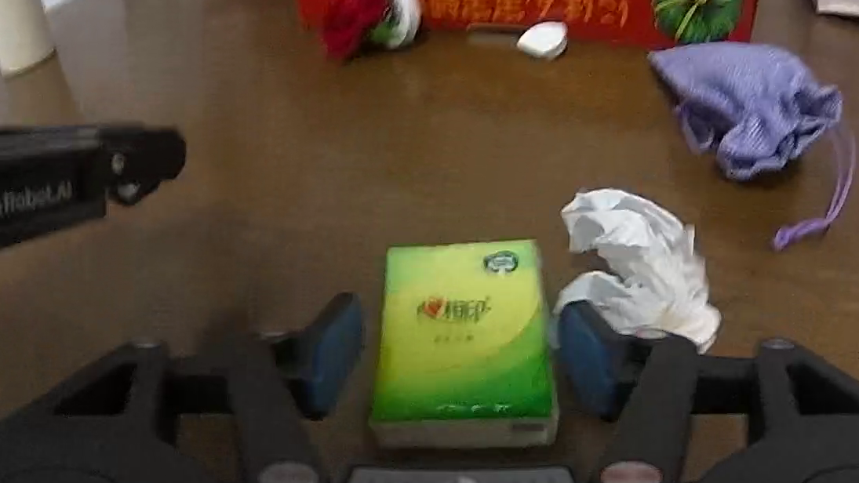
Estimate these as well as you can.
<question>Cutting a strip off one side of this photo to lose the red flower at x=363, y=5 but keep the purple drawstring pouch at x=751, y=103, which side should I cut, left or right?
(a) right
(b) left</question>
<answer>b</answer>
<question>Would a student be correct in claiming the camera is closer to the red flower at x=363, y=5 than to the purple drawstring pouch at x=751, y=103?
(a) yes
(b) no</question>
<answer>b</answer>
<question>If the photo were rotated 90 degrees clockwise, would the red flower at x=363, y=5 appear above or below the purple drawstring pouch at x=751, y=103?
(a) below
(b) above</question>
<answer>b</answer>
